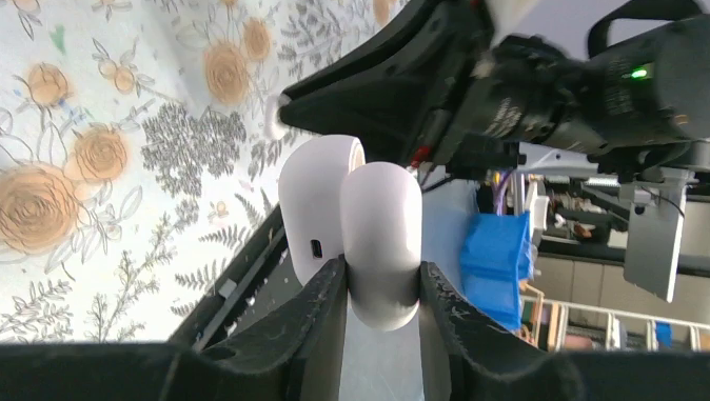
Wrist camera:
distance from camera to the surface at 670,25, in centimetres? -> Estimated at 19.1 cm.
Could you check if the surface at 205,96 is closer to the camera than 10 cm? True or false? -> False.
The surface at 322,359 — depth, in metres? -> It's 0.087 m away.
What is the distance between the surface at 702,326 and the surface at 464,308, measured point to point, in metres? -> Just about 5.081 m.
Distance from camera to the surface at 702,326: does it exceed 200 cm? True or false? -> True.
